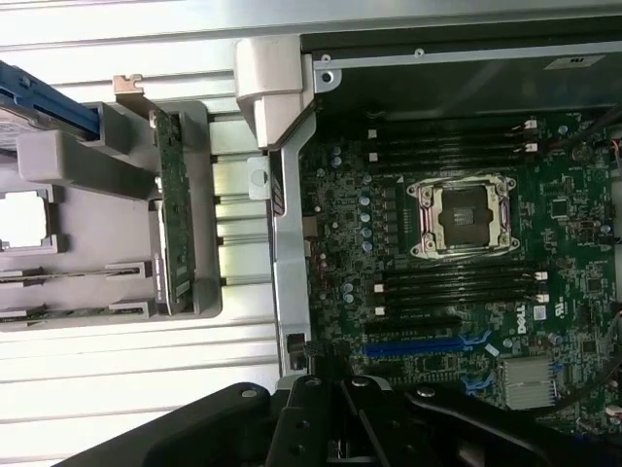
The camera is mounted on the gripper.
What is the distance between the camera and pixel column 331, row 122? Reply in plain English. From the look of it, pixel column 331, row 122 is 33.9 centimeters from the camera.
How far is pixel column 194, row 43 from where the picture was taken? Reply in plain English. The range from the camera to pixel column 194, row 43 is 37.2 centimeters.
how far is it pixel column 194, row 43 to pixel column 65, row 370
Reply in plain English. The real-world distance between pixel column 194, row 43 and pixel column 65, row 370 is approximately 34.5 centimeters.
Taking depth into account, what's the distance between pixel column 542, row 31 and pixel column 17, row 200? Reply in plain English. The estimated distance from pixel column 17, row 200 to pixel column 542, row 31 is 42.5 centimeters.
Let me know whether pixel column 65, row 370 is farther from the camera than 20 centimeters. yes
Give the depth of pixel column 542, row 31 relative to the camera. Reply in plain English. The distance from the camera to pixel column 542, row 31 comes out to 20.4 centimeters.
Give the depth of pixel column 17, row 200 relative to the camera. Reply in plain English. From the lens, pixel column 17, row 200 is about 34.7 centimeters away.
